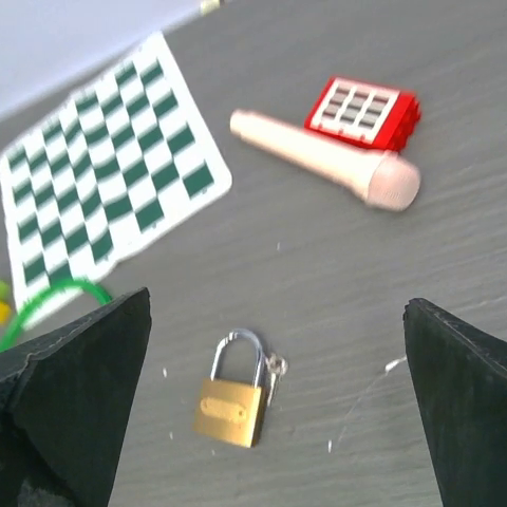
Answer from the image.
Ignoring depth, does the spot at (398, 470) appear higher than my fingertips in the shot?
No
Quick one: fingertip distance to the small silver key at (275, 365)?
Roughly 28.6 cm
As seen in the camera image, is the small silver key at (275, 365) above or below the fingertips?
Below
